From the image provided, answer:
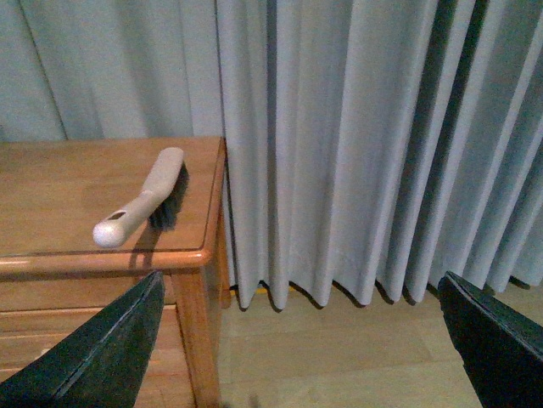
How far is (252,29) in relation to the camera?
630 millimetres

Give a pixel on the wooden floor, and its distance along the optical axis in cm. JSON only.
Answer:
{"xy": [339, 358], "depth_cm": 91.9}

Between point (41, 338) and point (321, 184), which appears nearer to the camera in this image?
point (41, 338)

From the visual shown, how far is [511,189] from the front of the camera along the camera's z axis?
0.832 m

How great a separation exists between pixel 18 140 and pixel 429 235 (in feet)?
3.242

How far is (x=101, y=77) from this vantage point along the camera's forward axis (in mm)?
650

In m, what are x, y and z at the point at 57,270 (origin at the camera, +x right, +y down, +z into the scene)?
(-0.242, 0.071, 0.378)

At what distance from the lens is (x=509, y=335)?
0.074 metres

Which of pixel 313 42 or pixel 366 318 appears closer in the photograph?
pixel 313 42

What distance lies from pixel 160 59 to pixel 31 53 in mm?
229

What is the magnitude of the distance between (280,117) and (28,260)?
0.491m

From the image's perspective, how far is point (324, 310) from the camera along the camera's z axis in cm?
108.2

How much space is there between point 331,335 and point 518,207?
0.638 metres

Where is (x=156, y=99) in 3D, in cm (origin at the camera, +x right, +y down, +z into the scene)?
(-23.8, -22.6, 69.7)

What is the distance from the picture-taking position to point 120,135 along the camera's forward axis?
71.0cm

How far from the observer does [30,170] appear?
22.54 inches

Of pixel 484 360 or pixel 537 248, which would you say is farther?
pixel 537 248

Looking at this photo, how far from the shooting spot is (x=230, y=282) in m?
1.001
